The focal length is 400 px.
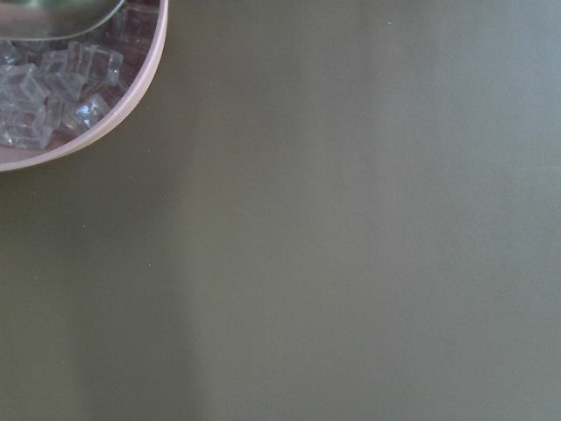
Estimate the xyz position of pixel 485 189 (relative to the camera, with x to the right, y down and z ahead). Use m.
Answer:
(0.169, -0.016, 0.334)

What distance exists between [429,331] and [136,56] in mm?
306

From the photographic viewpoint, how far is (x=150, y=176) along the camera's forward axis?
0.312 m

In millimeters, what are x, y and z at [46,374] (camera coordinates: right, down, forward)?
(-182, 129, 314)

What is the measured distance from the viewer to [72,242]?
31.0 cm

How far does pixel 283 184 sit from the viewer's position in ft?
1.052

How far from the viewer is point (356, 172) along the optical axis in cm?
32.5

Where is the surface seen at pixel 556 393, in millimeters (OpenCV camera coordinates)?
(240, 161, 350)

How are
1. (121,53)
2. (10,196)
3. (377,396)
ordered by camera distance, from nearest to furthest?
(121,53), (10,196), (377,396)

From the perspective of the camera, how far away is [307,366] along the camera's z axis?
33.0cm

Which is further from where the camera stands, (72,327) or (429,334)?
(429,334)

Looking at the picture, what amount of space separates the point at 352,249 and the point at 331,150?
3.22 inches

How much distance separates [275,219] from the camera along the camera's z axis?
12.67 inches

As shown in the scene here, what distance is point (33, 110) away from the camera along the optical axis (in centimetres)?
25.8

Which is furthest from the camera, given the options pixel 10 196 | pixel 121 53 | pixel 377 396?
pixel 377 396

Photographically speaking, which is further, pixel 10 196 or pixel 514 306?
pixel 514 306

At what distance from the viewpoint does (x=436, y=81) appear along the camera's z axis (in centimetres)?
32.6

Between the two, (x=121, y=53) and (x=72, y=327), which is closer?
(x=121, y=53)

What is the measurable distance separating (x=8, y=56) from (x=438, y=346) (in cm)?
37.8

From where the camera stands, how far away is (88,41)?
0.837ft

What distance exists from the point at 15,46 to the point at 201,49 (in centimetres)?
12.2

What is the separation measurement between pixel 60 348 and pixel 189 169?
0.172 meters

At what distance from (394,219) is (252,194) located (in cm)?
11.7
